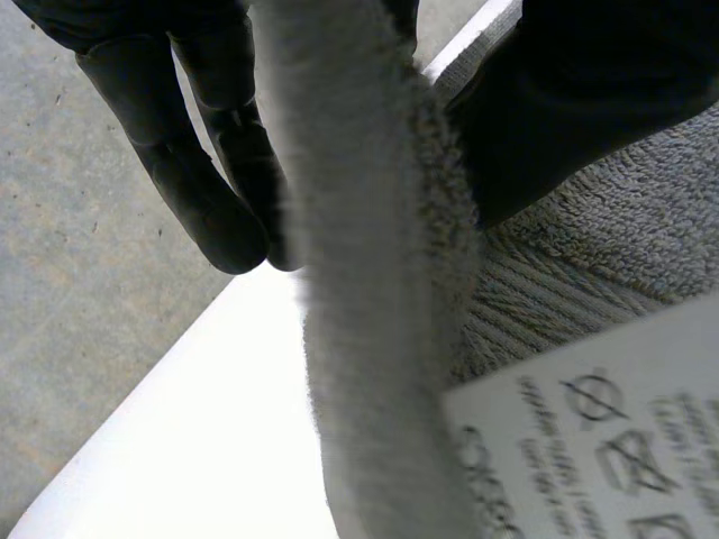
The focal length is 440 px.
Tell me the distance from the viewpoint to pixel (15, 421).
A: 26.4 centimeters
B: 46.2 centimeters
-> B
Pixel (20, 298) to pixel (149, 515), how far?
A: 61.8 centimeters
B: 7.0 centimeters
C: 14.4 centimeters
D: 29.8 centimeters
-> D
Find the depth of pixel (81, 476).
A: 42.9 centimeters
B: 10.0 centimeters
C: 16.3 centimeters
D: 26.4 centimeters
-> A
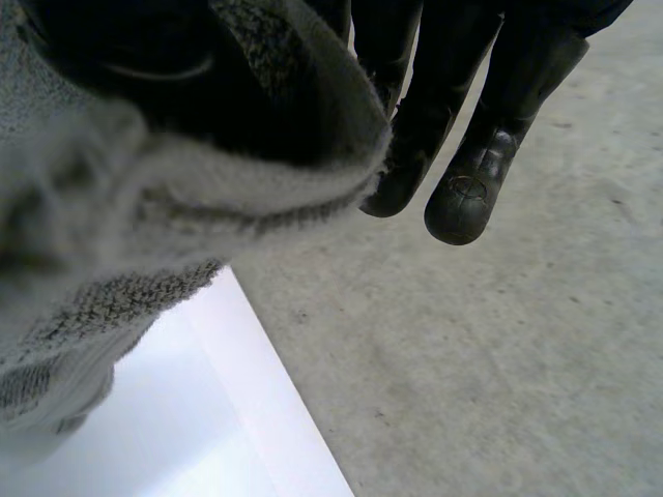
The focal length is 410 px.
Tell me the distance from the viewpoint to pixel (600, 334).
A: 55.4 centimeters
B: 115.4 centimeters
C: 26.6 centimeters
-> A
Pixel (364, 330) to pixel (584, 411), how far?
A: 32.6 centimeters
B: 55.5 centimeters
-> A
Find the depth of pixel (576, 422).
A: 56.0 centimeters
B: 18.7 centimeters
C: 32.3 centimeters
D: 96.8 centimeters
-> A
